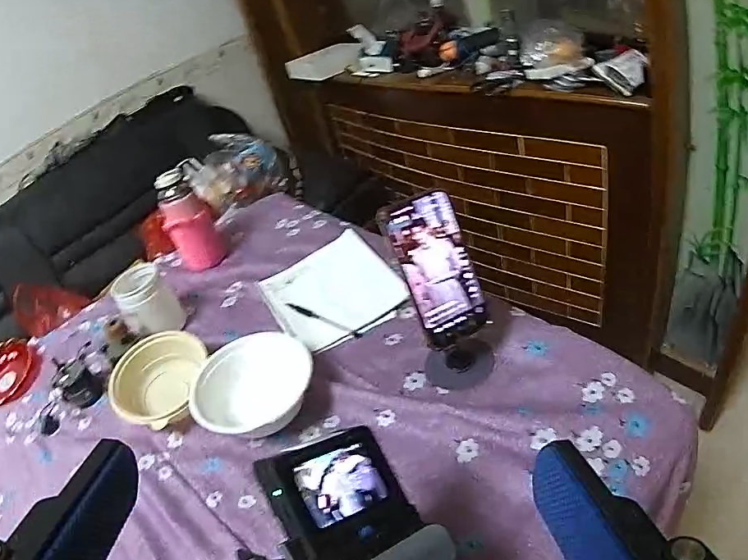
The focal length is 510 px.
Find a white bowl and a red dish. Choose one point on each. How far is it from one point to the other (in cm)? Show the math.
White bowl: pixel (253, 382), depth ~ 63.8 cm
Red dish: pixel (2, 378), depth ~ 82.2 cm
Difference across the image ~ 54.6 cm
Depth difference = 82.2 - 63.8 = 18.4 cm
Total distance = sqrt(difference across the image**2 + depth difference**2) = sqrt(54.6**2 + 18.4**2) = 57.6 cm
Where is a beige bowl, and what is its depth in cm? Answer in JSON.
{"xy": [153, 378], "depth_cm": 68.8}
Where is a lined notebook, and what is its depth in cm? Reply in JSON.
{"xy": [344, 282], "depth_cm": 74.4}
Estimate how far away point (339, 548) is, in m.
0.285
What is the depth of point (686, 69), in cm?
78.3
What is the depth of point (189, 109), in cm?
175.7
